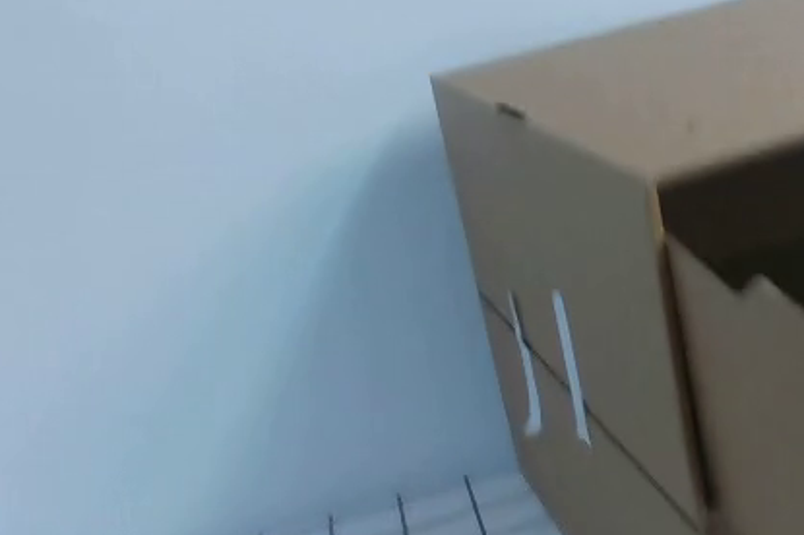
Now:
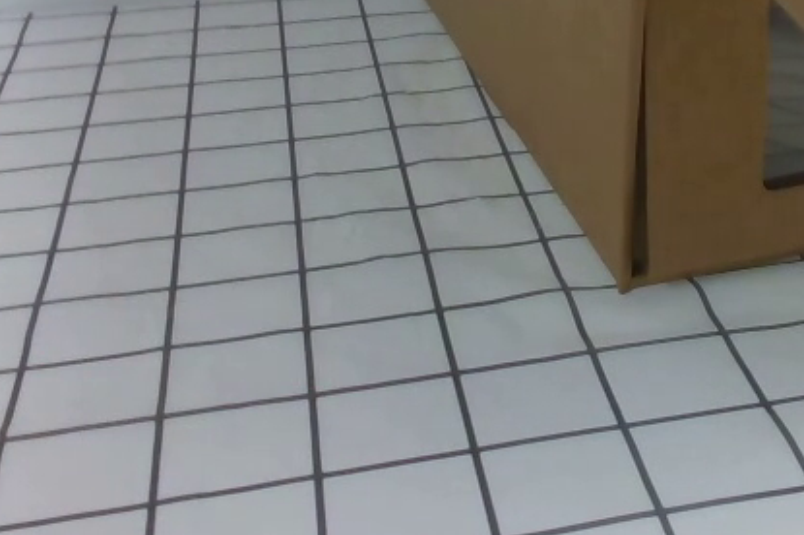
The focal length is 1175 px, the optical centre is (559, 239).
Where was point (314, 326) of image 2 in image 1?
out of view
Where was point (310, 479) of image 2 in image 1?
out of view
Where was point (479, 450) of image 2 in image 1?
out of view
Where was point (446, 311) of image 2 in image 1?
out of view
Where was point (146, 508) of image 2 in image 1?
out of view
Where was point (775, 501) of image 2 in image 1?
out of view
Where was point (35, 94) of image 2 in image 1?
out of view
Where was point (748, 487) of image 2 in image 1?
out of view
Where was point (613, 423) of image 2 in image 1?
out of view
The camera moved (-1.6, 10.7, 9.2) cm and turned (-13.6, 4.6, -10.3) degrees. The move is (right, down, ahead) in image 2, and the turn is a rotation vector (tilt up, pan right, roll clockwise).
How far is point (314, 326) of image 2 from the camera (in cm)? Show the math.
Match in image 1: out of view, so can't triangulate
Depth by eye ≈ 42.7 cm
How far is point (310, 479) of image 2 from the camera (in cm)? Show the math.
Match in image 1: out of view, so can't triangulate
Depth by eye ≈ 35.8 cm
